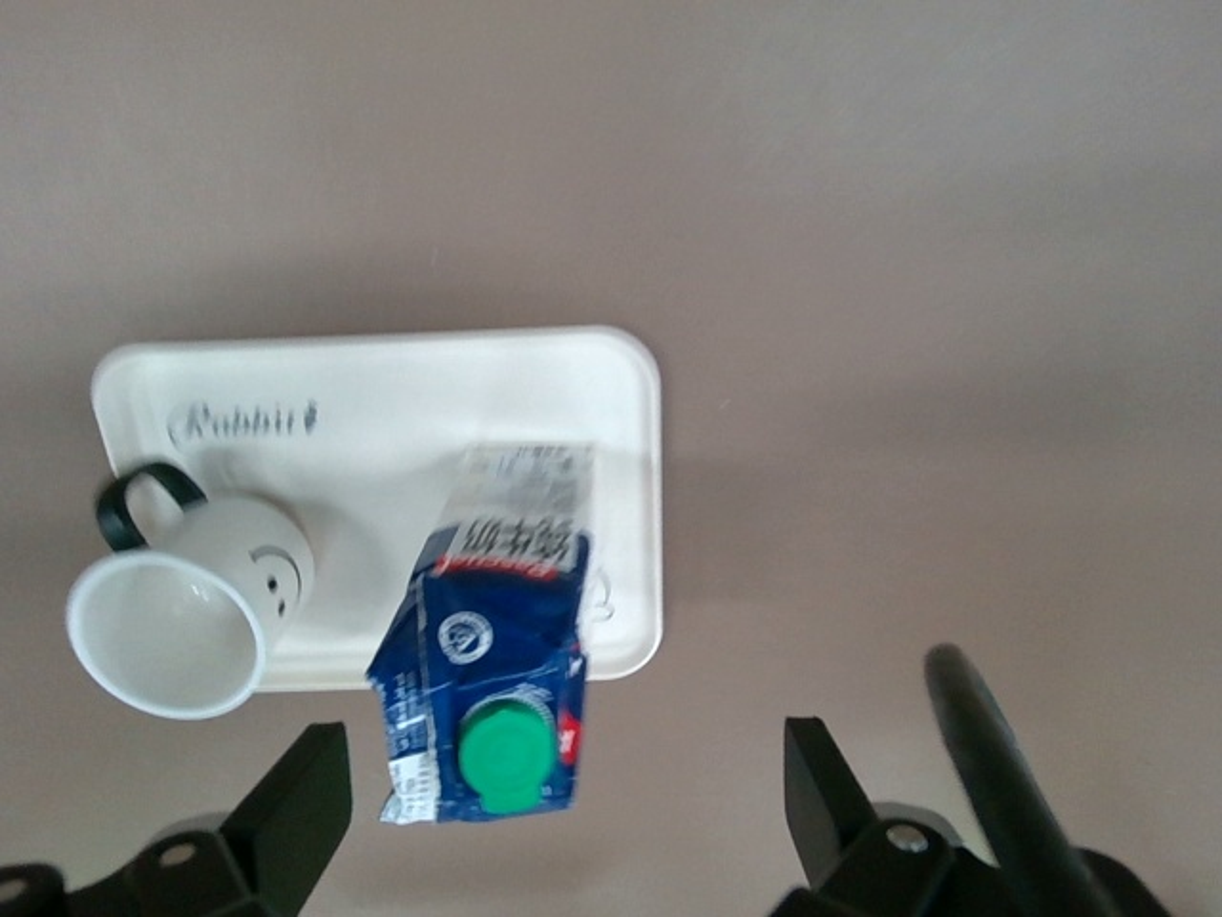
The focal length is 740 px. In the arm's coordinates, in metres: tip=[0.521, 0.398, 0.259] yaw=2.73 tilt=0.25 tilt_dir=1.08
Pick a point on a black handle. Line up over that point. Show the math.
Black handle: pixel (117, 524)
Where the gripper would land: (599, 400)
Error right in the picture ≈ -0.243 m
Error up in the picture ≈ -0.045 m
Picture right, in the arm's axes = (cos(yaw), sin(yaw)) = (cos(2.73), sin(2.73)) = (-0.916, 0.400)
Picture up, in the arm's axes = (-sin(yaw), cos(yaw)) = (-0.400, -0.916)
Move = error right × picture right + error up × picture up = -0.243 × (-0.916, 0.400) + (-0.045) × (-0.400, -0.916) = (0.241, -0.056) m
Goal = tip + move = (0.521, 0.398) + (0.241, -0.056) = (0.762, 0.342) m
Length of the move = √(0.241² + (-0.056)²) = 0.247 m
Lined up before moving (within 0.02 m)? 0.247 ≥ 0.02, so no
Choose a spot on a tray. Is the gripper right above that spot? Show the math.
Tray: pixel (350, 430)
Where the gripper would land: (599, 400)
Error right in the picture ≈ -0.141 m
Error up in the picture ≈ -0.017 m
Picture right, in the arm's axes = (cos(yaw), sin(yaw)) = (cos(2.73), sin(2.73)) = (-0.916, 0.400)
Picture up, in the arm's axes = (-sin(yaw), cos(yaw)) = (-0.400, -0.916)
Move = error right × picture right + error up × picture up = -0.141 × (-0.916, 0.400) + (-0.017) × (-0.400, -0.916) = (0.136, -0.041) m
Goal = tip + move = (0.521, 0.398) + (0.136, -0.041) = (0.657, 0.357) m
Length of the move = √(0.136² + (-0.041)²) = 0.142 m
Lined up (within 0.02 m)? 0.142 ≥ 0.02, so no
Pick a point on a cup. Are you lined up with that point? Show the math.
Cup: pixel (180, 616)
Where the gripper would land: (599, 400)
Error right in the picture ≈ -0.227 m
Error up in the picture ≈ -0.102 m
Picture right, in the arm's axes = (cos(yaw), sin(yaw)) = (cos(2.73), sin(2.73)) = (-0.916, 0.400)
Picture up, in the arm's axes = (-sin(yaw), cos(yaw)) = (-0.400, -0.916)
Move = error right × picture right + error up × picture up = -0.227 × (-0.916, 0.400) + (-0.102) × (-0.400, -0.916) = (0.249, 0.003) m
Goal = tip + move = (0.521, 0.398) + (0.249, 0.003) = (0.770, 0.401) m
Length of the move = √(0.249² + 0.003²) = 0.249 m
Lined up (within 0.02 m)? 0.249 ≥ 0.02, so no
